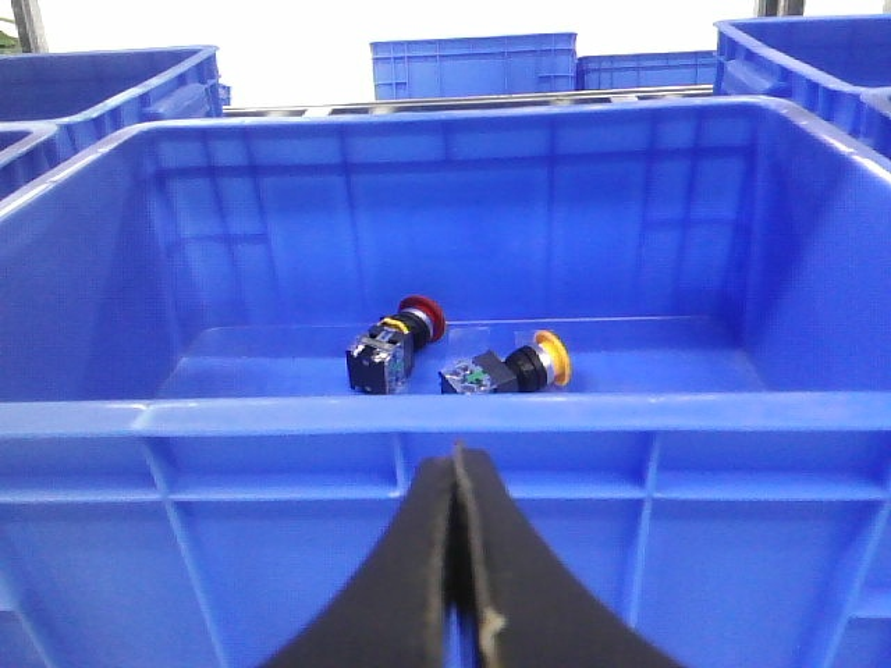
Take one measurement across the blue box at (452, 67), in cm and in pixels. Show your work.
Physical size ≈ 42.0 cm
Opposite edges: (373, 71), (575, 61)
Size in pixels = sqrt((575 - 373)^2 + (71 - 61)^2) = 202 px
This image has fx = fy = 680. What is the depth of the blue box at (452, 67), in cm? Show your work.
Depth = focal length * physical size / size in pixels = 680 * 42.0 / 202 = 141.4 cm
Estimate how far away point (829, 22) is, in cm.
71.7
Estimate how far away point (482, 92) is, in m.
1.454
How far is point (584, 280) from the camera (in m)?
0.502
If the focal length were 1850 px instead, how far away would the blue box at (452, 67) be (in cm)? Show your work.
Depth = focal length * physical size / size in pixels = 1850 * 42.0 / 202 = 384.7 cm
